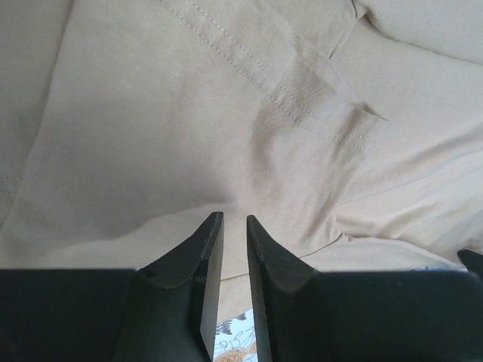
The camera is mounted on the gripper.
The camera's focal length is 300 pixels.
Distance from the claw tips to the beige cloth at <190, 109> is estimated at 2.3 inches.
